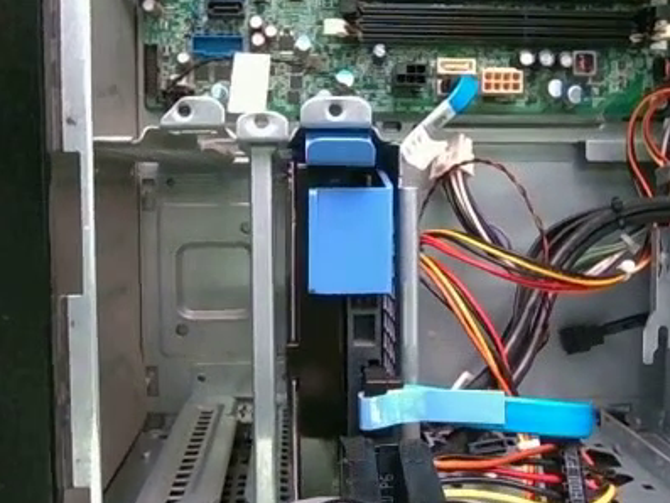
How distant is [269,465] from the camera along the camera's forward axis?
0.563 feet

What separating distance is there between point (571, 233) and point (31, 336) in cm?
21.2

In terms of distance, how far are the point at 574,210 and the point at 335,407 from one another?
20.1cm

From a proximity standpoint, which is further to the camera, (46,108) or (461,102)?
(461,102)

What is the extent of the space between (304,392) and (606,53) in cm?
22.9

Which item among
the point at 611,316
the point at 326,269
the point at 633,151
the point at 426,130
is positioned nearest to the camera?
the point at 326,269

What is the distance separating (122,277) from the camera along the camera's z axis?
0.912 ft

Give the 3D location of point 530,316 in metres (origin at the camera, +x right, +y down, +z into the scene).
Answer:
(0.078, 0.026, 0.267)

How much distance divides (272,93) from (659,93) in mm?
171

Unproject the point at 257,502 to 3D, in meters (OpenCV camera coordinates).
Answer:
(-0.020, 0.063, 0.173)

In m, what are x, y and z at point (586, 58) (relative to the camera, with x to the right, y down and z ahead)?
(0.116, -0.089, 0.299)

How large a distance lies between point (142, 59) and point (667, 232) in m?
0.236

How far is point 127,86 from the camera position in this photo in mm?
278

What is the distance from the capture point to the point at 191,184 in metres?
0.312

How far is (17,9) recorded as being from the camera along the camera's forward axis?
13.8cm

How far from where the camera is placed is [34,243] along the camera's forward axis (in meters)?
0.144

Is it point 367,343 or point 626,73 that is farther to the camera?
point 626,73

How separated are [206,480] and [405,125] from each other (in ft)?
0.572

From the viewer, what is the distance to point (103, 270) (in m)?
0.247

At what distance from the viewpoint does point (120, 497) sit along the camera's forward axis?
224 mm

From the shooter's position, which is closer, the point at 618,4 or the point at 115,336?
the point at 115,336

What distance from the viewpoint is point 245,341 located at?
32.2 cm

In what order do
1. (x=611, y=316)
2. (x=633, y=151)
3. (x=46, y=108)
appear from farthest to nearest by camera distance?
(x=611, y=316) > (x=633, y=151) > (x=46, y=108)
